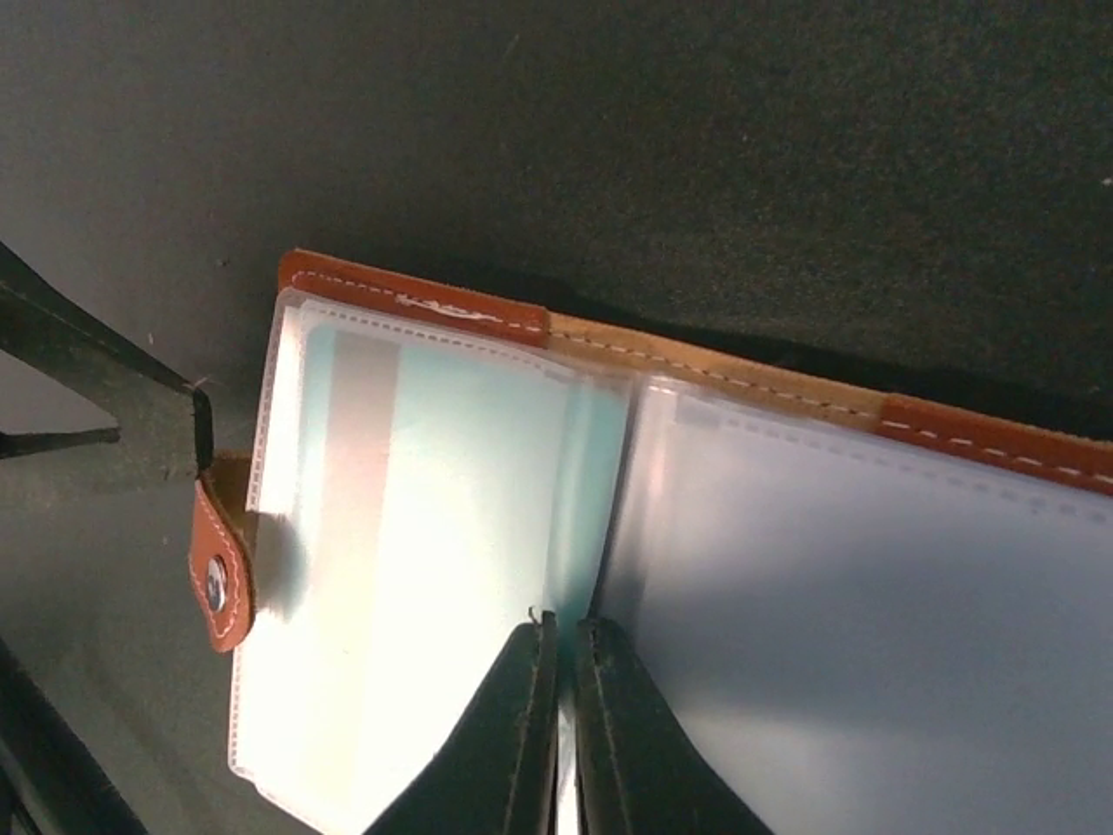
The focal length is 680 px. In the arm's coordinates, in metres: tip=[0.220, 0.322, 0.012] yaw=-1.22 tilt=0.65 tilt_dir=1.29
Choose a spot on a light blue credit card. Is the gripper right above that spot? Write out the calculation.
Light blue credit card: pixel (444, 505)
Going straight down, the gripper lands at: (569, 656)
Gap right in the picture ≈ -0.018 m
Gap up in the picture ≈ 0.020 m
Picture right, in the arm's axes = (cos(yaw), sin(yaw)) = (cos(-1.22), sin(-1.22)) = (0.344, -0.939)
Picture up, in the arm's axes = (-sin(yaw), cos(yaw)) = (0.939, 0.344)
Move = gap right × picture right + gap up × picture up = -0.018 × (0.344, -0.939) + 0.020 × (0.939, 0.344) = (0.013, 0.024) m
Target = tip + move = (0.220, 0.322) + (0.013, 0.024) = (0.233, 0.346) m
Length of the move = √(0.013² + 0.024²) = 0.027 m
Lined up (within 0.02 m)? 0.027 ≥ 0.02, so no
